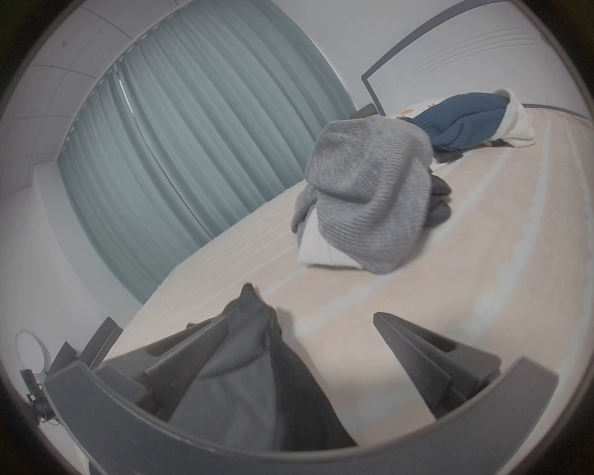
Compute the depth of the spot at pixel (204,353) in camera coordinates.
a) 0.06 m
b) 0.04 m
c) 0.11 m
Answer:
a
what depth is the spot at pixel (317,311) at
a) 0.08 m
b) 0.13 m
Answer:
b
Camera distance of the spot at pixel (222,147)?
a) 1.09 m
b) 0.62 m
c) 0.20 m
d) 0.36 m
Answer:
a
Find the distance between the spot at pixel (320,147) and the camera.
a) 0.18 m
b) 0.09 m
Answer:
a
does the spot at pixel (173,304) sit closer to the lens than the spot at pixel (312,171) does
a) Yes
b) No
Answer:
b
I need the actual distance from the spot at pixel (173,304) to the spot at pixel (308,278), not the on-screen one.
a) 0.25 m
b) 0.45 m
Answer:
b
